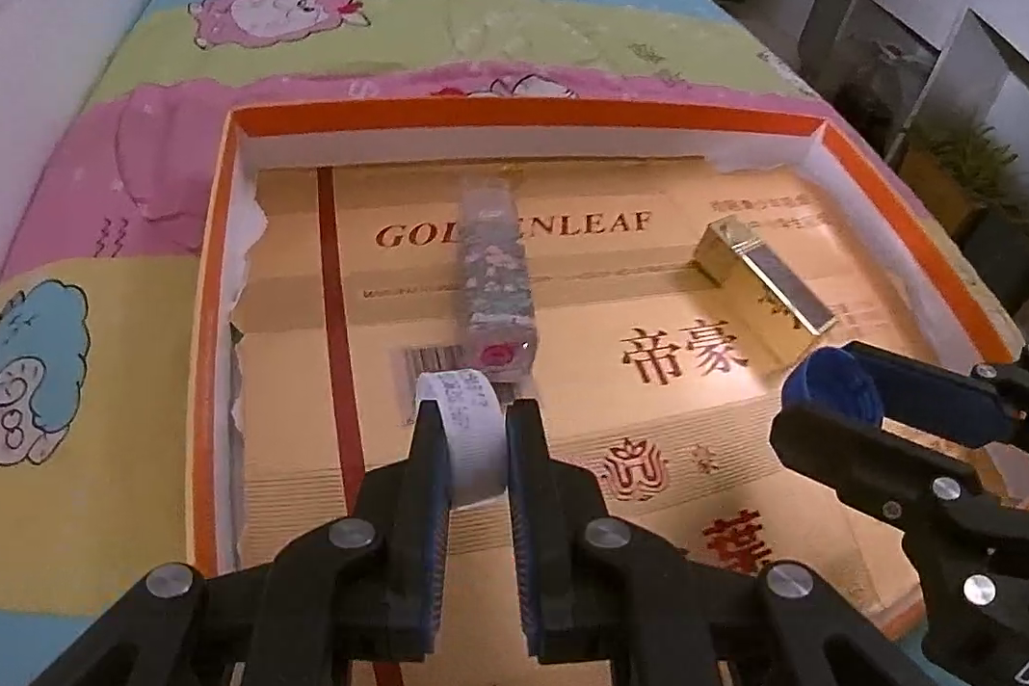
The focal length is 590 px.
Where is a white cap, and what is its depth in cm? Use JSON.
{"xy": [470, 440], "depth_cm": 11.2}
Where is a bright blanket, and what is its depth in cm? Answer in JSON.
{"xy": [334, 43], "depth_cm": 32.2}
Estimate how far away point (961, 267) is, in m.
0.264
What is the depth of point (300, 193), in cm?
22.4
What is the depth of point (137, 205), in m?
0.210
